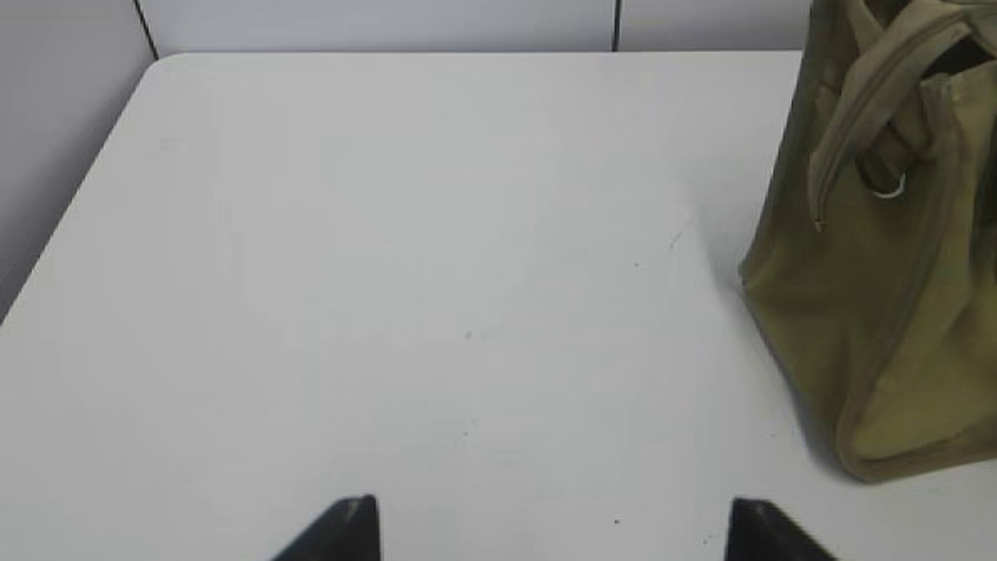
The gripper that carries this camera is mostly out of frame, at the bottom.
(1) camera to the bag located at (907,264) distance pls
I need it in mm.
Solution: 348 millimeters
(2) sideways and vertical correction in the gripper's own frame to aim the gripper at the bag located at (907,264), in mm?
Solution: 153 millimeters to the right / 24 millimeters down
